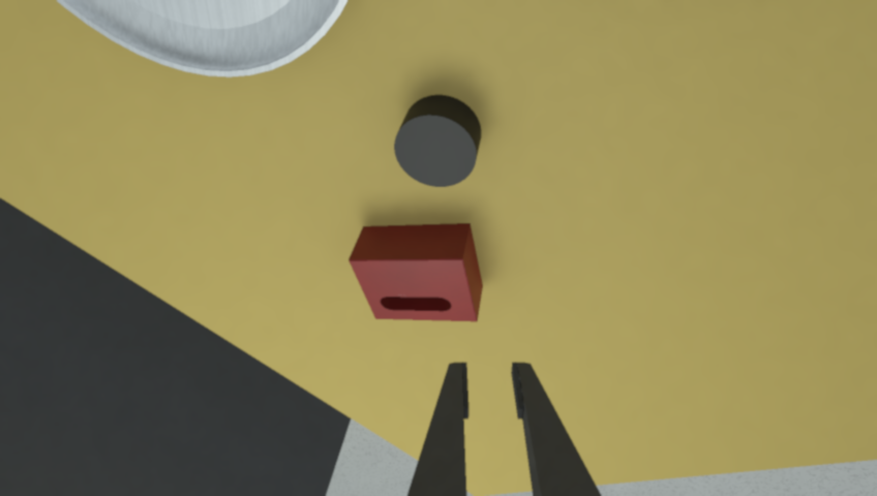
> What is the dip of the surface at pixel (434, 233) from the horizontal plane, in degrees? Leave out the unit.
90
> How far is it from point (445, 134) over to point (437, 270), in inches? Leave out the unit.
2.8
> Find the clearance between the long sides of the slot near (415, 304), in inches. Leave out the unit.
0.5
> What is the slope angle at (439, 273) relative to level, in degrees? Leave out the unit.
0
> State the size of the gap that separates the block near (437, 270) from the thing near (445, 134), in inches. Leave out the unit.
1.4
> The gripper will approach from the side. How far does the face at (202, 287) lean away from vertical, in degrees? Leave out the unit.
90
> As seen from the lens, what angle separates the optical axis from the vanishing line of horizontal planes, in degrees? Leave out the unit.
44
